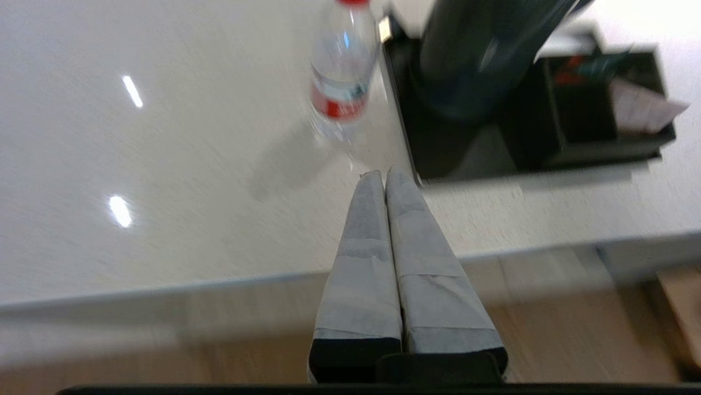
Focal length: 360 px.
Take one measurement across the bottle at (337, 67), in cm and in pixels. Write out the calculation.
True size ~ 6.0 cm
Edge pixels: (311, 64), (371, 72)
Size in pixels = sqrt((371 - 311)**2 + (72 - 64)**2) = 61 px
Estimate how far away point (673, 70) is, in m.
0.588
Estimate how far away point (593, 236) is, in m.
0.453
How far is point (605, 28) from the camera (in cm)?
60.9
